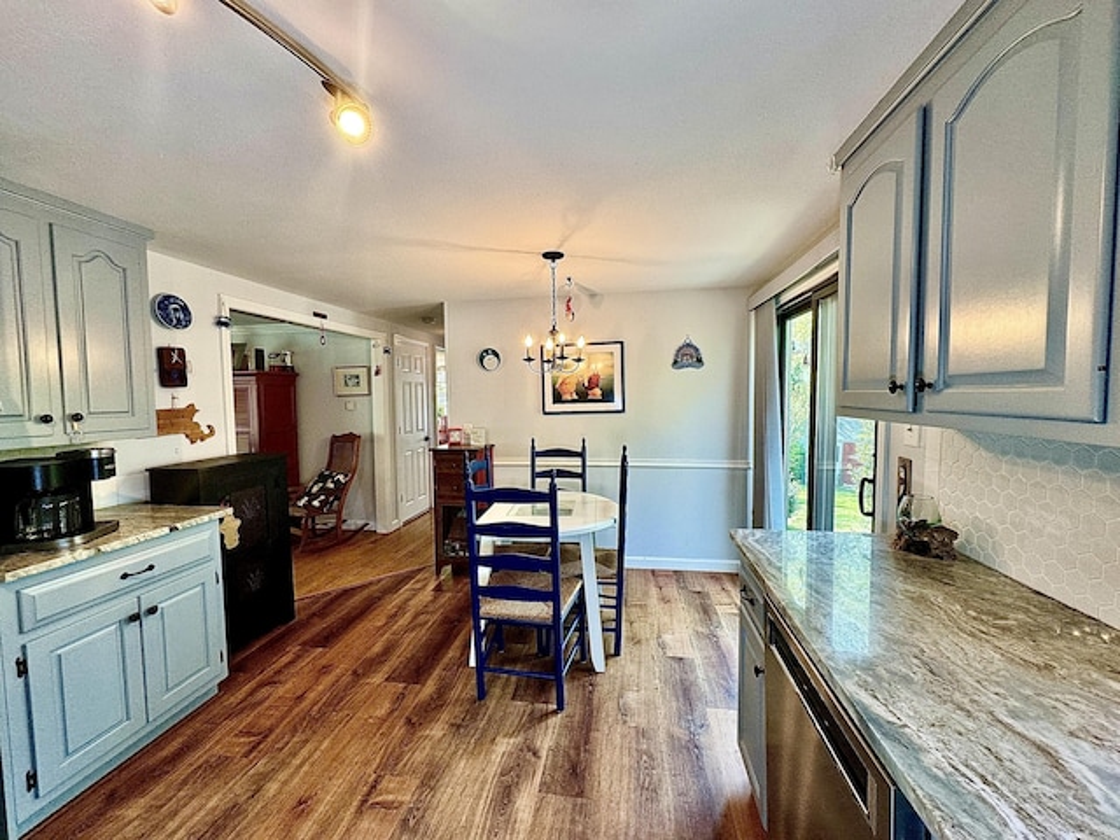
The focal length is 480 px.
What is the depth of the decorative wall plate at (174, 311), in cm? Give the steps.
Edge pixels: (150, 312), (192, 312)
Physical span: about 24.4 cm
Span in the image = 192 - 150 = 42 px
Depth = focal length * physical span / span in the image = 480 * 24.4 / 42 = 278.9 cm
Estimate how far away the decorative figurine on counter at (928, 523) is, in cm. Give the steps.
Edge pixels: (925, 495), (925, 556)
Physical span: about 20.1 cm
Span in the image = 556 - 495 = 61 px
Depth = focal length * physical span / span in the image = 480 * 20.1 / 61 = 158.2 cm
